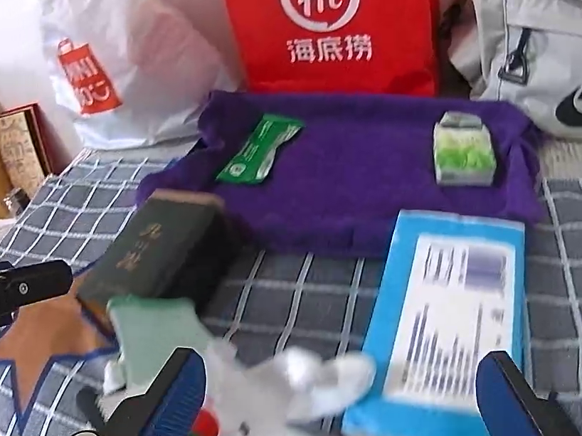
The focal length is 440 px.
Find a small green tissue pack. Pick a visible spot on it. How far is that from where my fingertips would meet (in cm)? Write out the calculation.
Where the fingertips would meet: pixel (345, 362), depth ≈ 12.9 cm
Small green tissue pack: pixel (464, 151), depth ≈ 39.2 cm
Forward = object depth − fingertip depth = 39.2 − 12.9 = 26.3 cm
Right of the fingertips ≈ 11.4 cm
Down from the fingertips ≈ -11.9 cm
Total distance = √(forward² + right² + down²) = √(26.3² + 11.4² + (-11.9)²) = 31.0 cm
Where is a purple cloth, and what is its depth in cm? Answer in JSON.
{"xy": [368, 176], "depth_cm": 41.6}
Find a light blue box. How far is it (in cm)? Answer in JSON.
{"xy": [447, 326], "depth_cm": 23.3}
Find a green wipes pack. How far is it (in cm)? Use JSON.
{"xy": [258, 151], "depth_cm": 46.1}
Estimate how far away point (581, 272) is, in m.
0.31
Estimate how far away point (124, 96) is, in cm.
43.9
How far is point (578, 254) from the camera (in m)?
0.32
